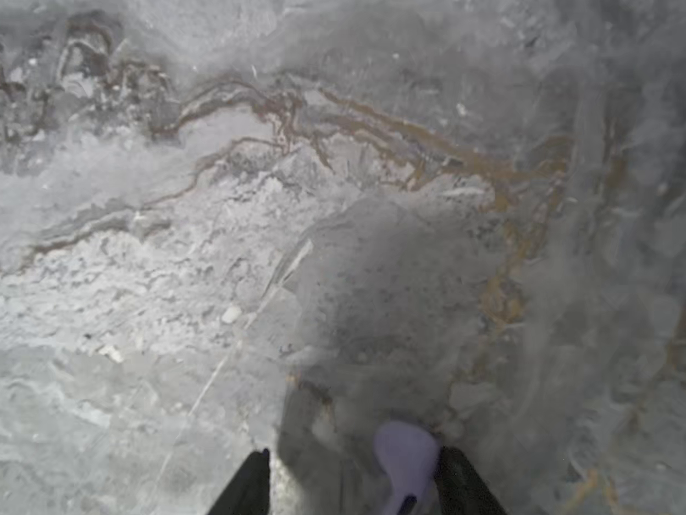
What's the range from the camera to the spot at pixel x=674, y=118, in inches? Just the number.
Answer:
3.4
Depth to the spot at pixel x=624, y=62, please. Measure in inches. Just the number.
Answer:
3.5
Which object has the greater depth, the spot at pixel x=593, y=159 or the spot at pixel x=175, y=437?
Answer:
spot at pixel x=175, y=437
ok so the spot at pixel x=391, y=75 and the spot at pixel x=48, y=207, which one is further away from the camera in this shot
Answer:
spot at pixel x=48, y=207
